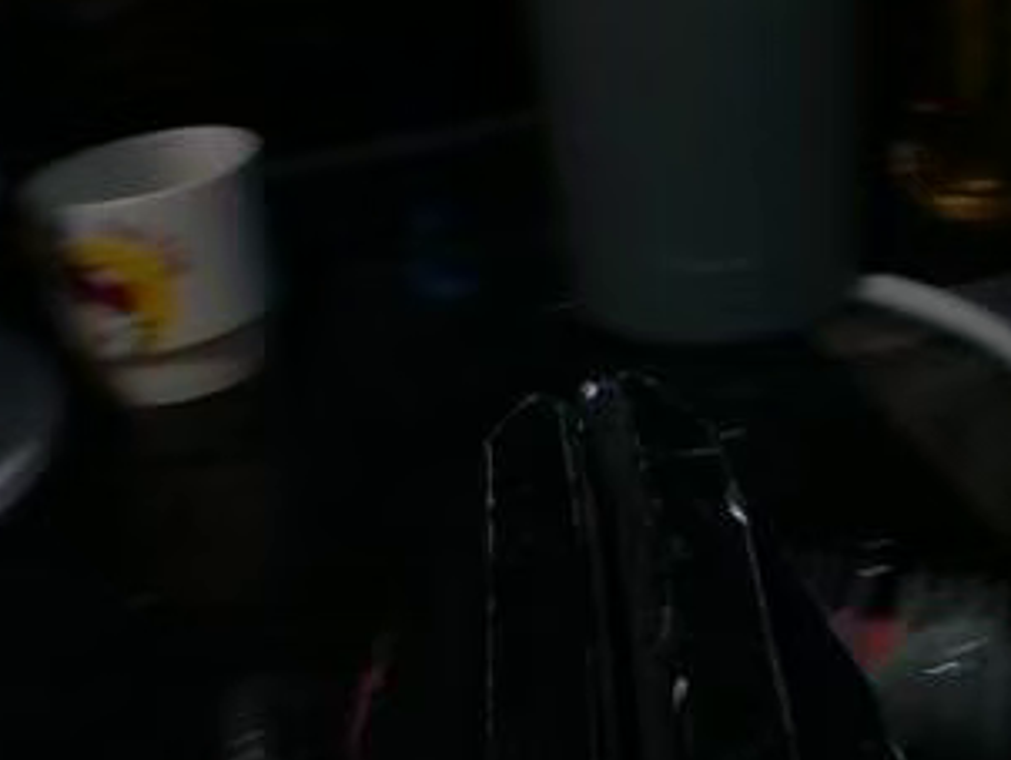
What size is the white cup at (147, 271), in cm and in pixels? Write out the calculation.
Physical size ≈ 10.3 cm
Edges: (140, 137), (155, 405)
Size in pixels = √((155 - 140)² + (405 - 137)²) = 268 px
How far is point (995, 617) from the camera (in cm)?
27.5
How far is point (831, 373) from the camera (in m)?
0.453
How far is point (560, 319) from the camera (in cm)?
51.1
